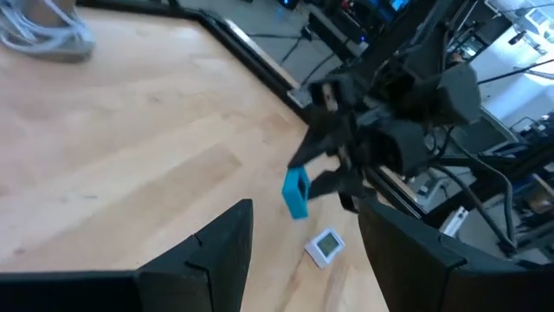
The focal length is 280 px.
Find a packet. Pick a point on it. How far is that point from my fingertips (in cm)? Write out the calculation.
Where the fingertips would meet: pixel (305, 207), depth ≈ 11.0 cm
Packet: pixel (295, 192), depth ≈ 26.4 cm
Ahead = object depth − fingertip depth = 26.4 − 11.0 = 15.4 cm
Right of the fingertips ≈ 0.5 cm
Down from the fingertips ≈ 1.3 cm
Total distance = √(ahead² + right² + down²) = √(15.4² + 0.5² + 1.3²) = 15.5 cm
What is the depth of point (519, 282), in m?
0.042
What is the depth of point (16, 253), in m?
0.196
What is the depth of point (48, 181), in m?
0.239
